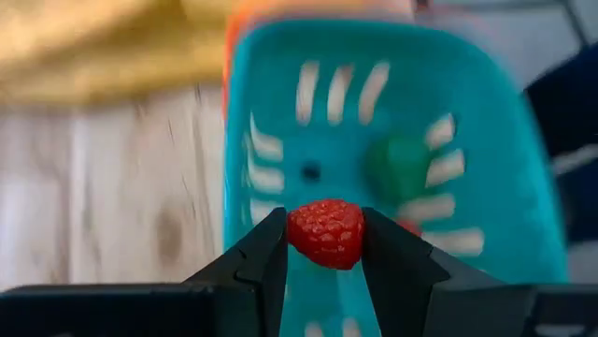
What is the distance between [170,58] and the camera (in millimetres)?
250

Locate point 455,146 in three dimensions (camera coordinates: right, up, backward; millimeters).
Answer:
(109, 17, -213)

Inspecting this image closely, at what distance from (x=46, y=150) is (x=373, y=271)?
0.843 ft

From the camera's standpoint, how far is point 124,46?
0.243m

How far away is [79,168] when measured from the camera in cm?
22.5

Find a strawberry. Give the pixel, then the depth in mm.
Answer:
[325, 232], 95 mm

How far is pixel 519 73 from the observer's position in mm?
1409

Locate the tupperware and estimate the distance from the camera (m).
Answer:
(393, 140), 0.222 m

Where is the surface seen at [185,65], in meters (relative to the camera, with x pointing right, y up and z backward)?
(-0.096, 0.087, -0.250)

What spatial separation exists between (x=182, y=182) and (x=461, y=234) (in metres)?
0.206

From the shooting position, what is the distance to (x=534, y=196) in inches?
6.13

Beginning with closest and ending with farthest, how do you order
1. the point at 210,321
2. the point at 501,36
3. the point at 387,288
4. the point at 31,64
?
the point at 210,321
the point at 387,288
the point at 31,64
the point at 501,36

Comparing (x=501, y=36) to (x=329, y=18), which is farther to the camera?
(x=501, y=36)

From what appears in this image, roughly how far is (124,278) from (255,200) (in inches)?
4.13

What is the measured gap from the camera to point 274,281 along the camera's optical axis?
0.240ft

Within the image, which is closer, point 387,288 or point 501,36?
point 387,288

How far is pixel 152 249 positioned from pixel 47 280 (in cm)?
6.9

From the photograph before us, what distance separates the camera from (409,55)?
211 mm

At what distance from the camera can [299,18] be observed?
17.6 cm
